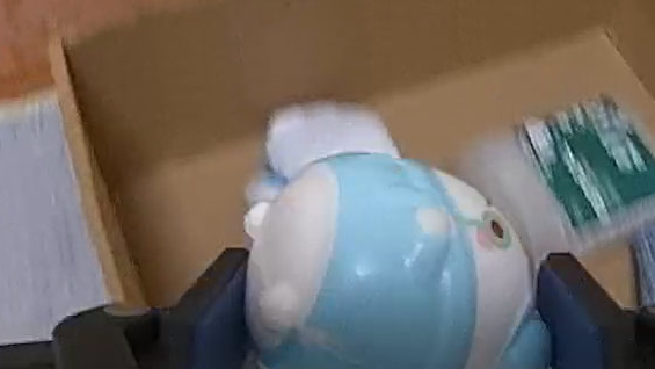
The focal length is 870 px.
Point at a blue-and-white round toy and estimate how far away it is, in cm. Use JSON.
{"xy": [387, 303], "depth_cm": 12.2}
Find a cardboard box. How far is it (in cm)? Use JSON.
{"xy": [465, 31], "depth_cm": 42.0}
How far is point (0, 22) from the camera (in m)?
0.452
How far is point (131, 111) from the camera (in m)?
0.356
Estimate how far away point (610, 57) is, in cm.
46.7
